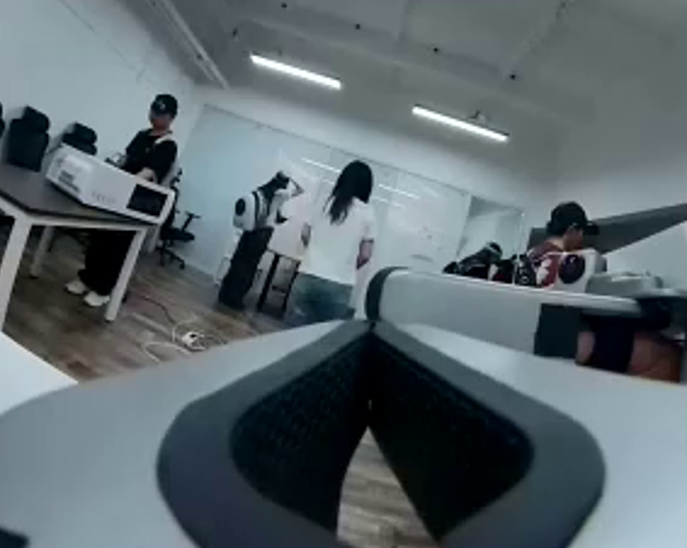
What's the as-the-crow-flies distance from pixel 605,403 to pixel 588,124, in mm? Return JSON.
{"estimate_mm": 5307}
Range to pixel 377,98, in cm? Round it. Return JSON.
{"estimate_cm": 488}
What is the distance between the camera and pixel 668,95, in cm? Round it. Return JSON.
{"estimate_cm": 255}
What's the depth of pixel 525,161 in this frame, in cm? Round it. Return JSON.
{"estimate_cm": 492}
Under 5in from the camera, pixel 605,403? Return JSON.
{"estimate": true}
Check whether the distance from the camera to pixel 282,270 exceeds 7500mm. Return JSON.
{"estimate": false}
